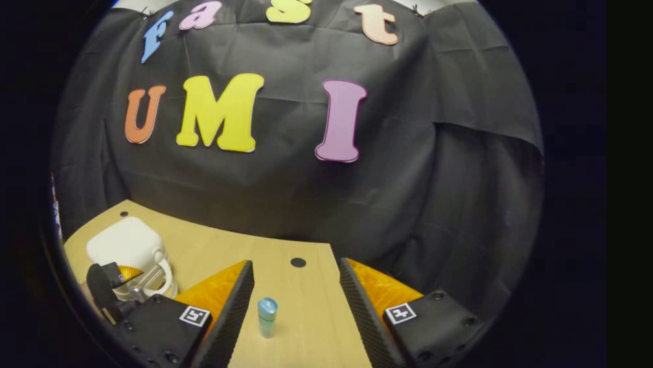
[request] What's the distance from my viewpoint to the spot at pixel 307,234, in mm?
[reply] Approx. 820 millimeters
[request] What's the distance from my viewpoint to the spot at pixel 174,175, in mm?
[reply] Approx. 675 millimeters
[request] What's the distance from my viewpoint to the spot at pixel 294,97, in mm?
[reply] Approx. 657 millimeters
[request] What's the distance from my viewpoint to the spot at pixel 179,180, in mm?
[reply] Approx. 682 millimeters
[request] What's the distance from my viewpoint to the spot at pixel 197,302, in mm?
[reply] Approx. 73 millimeters
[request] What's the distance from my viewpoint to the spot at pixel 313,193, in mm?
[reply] Approx. 760 millimeters
